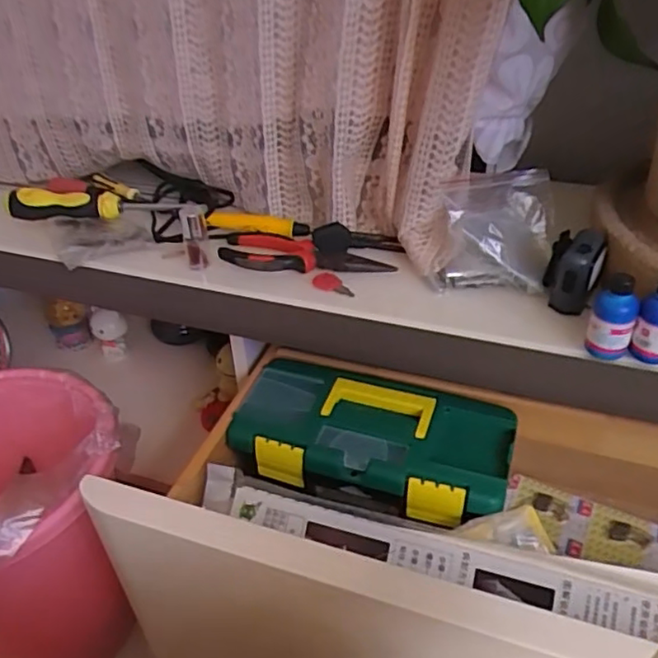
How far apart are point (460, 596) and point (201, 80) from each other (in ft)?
1.538

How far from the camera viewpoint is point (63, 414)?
0.689m

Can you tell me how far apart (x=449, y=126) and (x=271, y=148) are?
17.9 cm

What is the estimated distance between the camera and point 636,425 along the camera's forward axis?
55.2 cm

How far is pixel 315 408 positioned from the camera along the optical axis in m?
0.575

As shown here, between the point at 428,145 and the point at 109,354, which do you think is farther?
the point at 109,354

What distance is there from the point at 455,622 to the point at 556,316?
247 mm

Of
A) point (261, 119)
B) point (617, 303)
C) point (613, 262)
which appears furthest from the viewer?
point (261, 119)

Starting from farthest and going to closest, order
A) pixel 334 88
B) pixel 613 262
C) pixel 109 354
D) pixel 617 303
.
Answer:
pixel 109 354 > pixel 334 88 > pixel 613 262 > pixel 617 303

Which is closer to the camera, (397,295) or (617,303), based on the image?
(617,303)

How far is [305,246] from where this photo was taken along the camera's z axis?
56.0 centimetres

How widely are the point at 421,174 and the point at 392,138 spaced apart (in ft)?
0.126

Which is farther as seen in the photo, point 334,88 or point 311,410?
point 311,410

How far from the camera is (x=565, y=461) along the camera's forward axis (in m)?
0.596

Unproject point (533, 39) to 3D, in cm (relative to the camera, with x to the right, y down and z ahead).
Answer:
(15.3, -21.7, 46.1)

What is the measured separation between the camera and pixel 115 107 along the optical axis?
0.599 meters

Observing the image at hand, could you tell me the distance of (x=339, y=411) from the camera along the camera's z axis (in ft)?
1.909

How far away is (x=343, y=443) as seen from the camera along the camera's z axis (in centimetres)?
54.1

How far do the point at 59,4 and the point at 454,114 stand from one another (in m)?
0.364

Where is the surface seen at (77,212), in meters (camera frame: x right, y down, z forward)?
(-0.245, -0.114, 0.599)

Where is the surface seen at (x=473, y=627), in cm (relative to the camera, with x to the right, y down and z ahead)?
(8.3, 17.0, 35.1)

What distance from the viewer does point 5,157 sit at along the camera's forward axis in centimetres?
66.7

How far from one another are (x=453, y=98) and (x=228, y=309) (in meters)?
0.252
